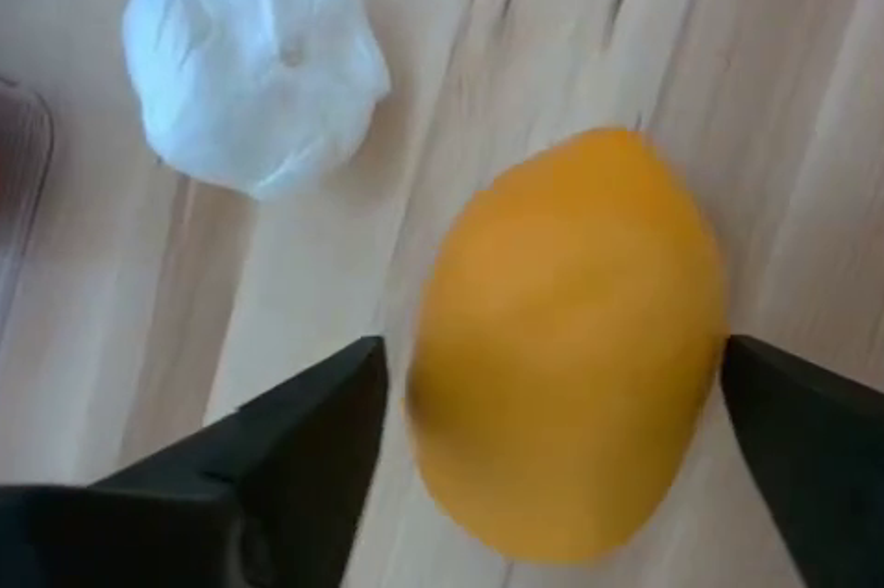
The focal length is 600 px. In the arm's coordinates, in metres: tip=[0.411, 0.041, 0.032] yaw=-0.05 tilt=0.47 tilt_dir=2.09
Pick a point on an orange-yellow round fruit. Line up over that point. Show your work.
Orange-yellow round fruit: at (570, 350)
Spot straight below the gripper: (555, 367)
Error right in the picture ≈ 0.006 m
Error up in the picture ≈ 0.005 m
Picture right, in the arm's axes = (cos(yaw), sin(yaw)) = (cos(-0.05), sin(-0.05)) = (0.999, -0.050)
Picture up, in the arm's axes = (-sin(yaw), cos(yaw)) = (0.050, 0.999)
Move = error right · picture right + error up · picture up = 0.006 · (0.999, -0.050) + 0.005 · (0.050, 0.999) = (0.006, 0.005) m
Goal = tip + move = (0.411, 0.041) + (0.006, 0.005) = (0.417, 0.046) m
Distance to move = √(0.006² + 0.005²) = 0.008 m
Lined up already (within 0.02 m)? 0.008 < 0.02, so yes
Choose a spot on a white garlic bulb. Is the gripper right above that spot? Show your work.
White garlic bulb: at (254, 52)
Spot straight below the gripper: (555, 367)
Error right in the picture ≈ -0.059 m
Error up in the picture ≈ 0.062 m
Picture right, in the arm's axes = (cos(yaw), sin(yaw)) = (cos(-0.05), sin(-0.05)) = (0.999, -0.050)
Picture up, in the arm's axes = (-sin(yaw), cos(yaw)) = (0.050, 0.999)
Move = error right · picture right + error up · picture up = -0.059 · (0.999, -0.050) + 0.062 · (0.050, 0.999) = (-0.056, 0.065) m
Goal = tip + move = (0.411, 0.041) + (-0.056, 0.065) = (0.355, 0.106) m
Distance to move = √((-0.056)² + 0.065²) = 0.086 m
Lined up (within 0.02 m)? 0.086 ≥ 0.02, so no
